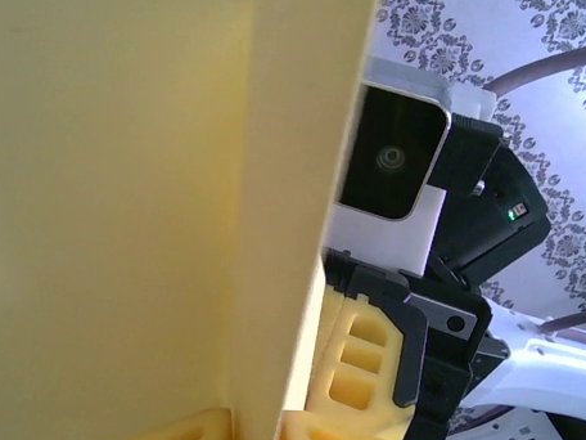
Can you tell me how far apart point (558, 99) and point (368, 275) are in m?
0.60

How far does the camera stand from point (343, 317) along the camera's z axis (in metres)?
0.15

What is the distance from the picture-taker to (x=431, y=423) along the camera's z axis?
0.18 meters

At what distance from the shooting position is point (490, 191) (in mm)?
234

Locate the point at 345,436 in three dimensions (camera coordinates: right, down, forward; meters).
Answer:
(0.008, 0.034, 0.078)

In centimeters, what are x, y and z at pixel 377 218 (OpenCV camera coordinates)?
(2.8, 0.0, 17.1)

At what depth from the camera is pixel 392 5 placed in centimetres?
63.9

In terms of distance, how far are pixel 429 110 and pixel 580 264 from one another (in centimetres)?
67.0

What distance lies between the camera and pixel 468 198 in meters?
0.24

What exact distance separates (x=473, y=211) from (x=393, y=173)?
0.09m

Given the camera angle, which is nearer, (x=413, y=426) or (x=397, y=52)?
(x=413, y=426)

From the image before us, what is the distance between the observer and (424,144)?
0.15 metres

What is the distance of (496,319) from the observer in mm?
338

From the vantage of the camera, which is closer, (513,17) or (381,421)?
(381,421)

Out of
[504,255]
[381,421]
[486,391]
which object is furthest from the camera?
[486,391]

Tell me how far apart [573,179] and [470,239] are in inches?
20.69

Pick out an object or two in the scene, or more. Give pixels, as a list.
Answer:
- paper plane [44,194]

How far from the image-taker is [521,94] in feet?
2.16
